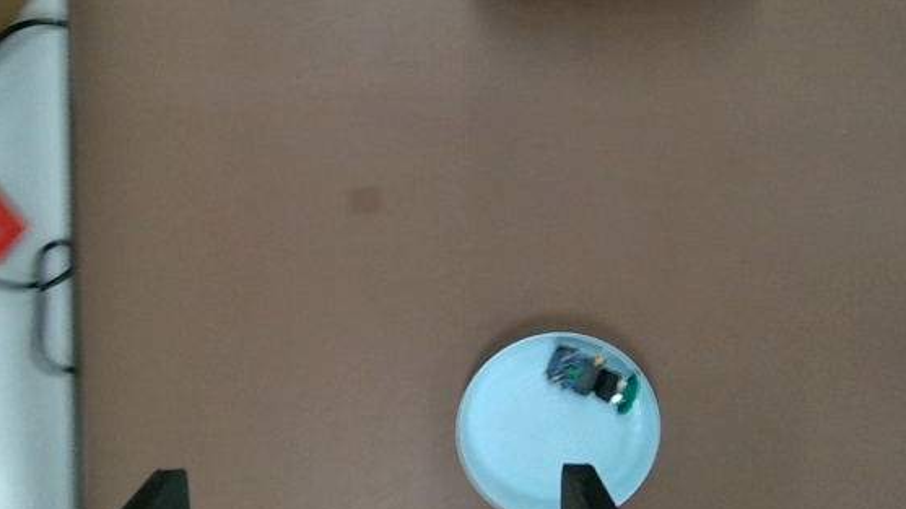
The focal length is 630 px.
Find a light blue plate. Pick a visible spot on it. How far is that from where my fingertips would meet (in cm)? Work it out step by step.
Where the fingertips would meet: pixel (378, 477), depth: about 16.4 cm
Light blue plate: pixel (522, 426), depth: about 59.8 cm
Forward = object depth - fingertip depth = 59.8 - 16.4 = 43.4 cm
Right of the fingertips: about 11.0 cm
Down from the fingertips: about 11.6 cm
Total distance = sqrt(forward^2 + right^2 + down^2) = sqrt(43.4^2 + 11.0^2 + 11.6^2) = 46.3 cm
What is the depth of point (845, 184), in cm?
55.8
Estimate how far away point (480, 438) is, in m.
0.601
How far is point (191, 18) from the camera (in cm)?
58.6
